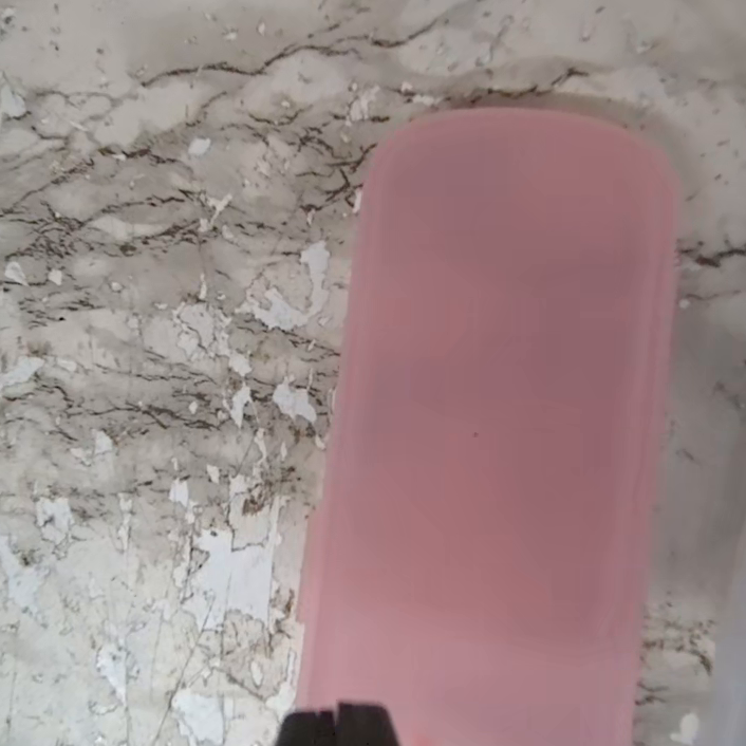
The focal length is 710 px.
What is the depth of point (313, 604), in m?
0.181
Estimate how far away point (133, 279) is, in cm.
20.5
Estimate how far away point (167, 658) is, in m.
0.194
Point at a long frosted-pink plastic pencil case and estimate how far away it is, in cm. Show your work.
Position in the image: (474, 571)
Edges: (312, 528), (648, 564)
Span in pixels = √((648 − 312)² + (564 − 528)²) = 338 px
Actual span ≈ 8.2 cm
Depth = focal length × actual span ÷ span in pixels = 710 × 8.2 ÷ 338 = 17.2 cm
